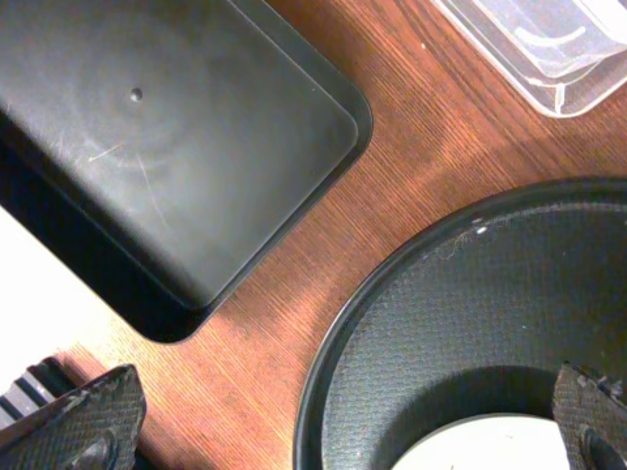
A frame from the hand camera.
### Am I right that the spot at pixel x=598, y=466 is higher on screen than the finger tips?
no

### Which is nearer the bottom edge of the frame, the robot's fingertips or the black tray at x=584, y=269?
the robot's fingertips

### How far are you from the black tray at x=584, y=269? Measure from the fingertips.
223 mm

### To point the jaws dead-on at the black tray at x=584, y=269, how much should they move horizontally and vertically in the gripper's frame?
145 mm to the right / 63 mm down

